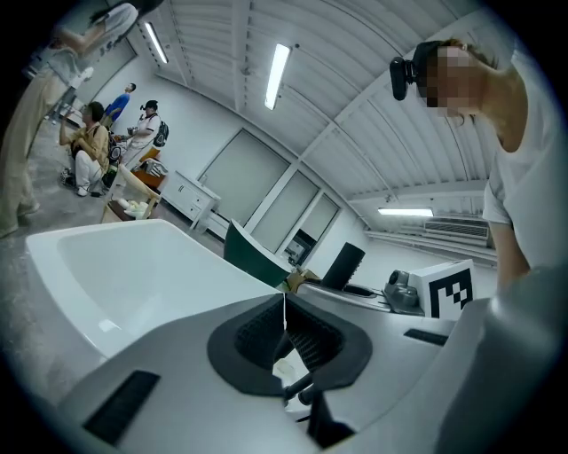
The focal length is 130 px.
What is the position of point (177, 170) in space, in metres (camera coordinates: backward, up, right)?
(-2.095, 1.126, -2.041)

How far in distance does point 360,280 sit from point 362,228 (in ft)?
5.196

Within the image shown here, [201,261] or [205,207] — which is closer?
[201,261]

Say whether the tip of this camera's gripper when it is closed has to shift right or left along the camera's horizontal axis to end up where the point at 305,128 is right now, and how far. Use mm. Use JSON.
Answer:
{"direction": "right", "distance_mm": 438}

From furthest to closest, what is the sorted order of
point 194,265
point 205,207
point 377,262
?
point 377,262 > point 205,207 > point 194,265

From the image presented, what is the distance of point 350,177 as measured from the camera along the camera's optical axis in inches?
109.55

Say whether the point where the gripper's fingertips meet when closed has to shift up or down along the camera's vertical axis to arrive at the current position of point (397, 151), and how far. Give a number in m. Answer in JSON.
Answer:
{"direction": "up", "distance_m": 1.209}

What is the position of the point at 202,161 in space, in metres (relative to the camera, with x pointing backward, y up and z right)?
(-2.684, 1.568, -1.882)

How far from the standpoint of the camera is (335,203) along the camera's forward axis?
11.783 ft

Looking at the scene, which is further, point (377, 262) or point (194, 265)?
point (377, 262)

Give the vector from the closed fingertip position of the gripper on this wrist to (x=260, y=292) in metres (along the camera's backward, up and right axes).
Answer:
(-0.724, -0.370, -0.158)

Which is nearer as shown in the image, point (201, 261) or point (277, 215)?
point (201, 261)

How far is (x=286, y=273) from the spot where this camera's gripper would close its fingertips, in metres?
1.982

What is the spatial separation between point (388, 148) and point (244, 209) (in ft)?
10.062

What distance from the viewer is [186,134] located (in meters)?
2.449

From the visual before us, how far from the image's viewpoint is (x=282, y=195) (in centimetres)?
325.8

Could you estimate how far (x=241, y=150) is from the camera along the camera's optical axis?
292.8 cm

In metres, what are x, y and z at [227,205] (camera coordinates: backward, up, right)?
(-3.009, 0.549, -1.308)

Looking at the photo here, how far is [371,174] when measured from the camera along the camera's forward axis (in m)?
2.251

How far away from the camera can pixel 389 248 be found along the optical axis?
3.147m

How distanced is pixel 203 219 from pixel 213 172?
115.3cm

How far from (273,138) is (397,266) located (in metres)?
4.477

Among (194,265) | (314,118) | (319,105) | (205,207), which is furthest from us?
(205,207)

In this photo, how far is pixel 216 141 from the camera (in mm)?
2700

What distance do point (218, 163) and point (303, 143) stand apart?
80.23 inches

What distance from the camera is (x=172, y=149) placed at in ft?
7.889

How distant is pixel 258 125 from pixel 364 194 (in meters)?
2.986
